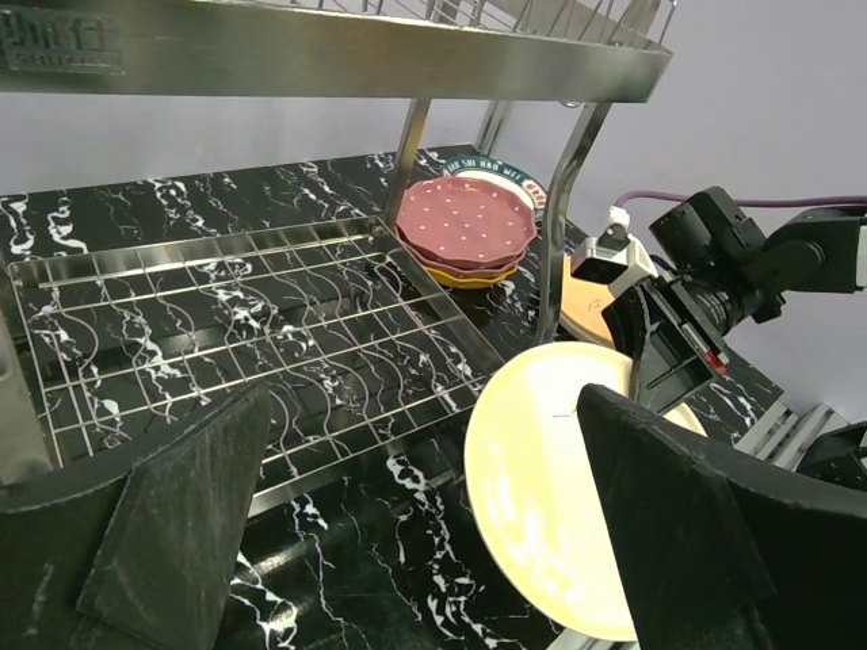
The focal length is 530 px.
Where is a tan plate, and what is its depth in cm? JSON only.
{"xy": [534, 500], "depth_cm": 38.8}
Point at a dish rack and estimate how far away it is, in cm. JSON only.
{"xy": [95, 366], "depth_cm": 47.7}
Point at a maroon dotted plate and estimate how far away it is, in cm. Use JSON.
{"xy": [468, 224], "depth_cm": 73.9}
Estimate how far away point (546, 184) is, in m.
1.00
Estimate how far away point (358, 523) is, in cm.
44.2
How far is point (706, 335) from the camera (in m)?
0.43
